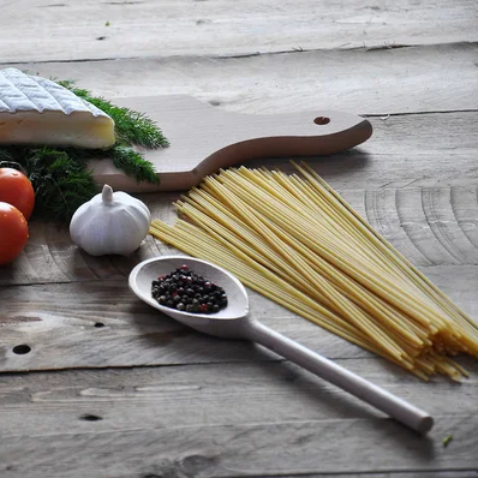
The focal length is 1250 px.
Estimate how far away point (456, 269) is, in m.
0.790
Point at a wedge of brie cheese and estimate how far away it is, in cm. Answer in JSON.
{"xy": [25, 114], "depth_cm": 87.7}
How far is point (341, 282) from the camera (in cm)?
76.2
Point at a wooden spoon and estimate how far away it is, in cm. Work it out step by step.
Position in the image: (266, 335)
Endpoints: (136, 266), (431, 426)
Apparent span = √((431 − 136)² + (426 − 266)²) = 336 px
True span ≈ 19.7 cm
Distance from the camera = focal length × true span ÷ apparent span = 1250 × 19.7 ÷ 336 = 73.3 cm
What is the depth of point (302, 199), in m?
0.849
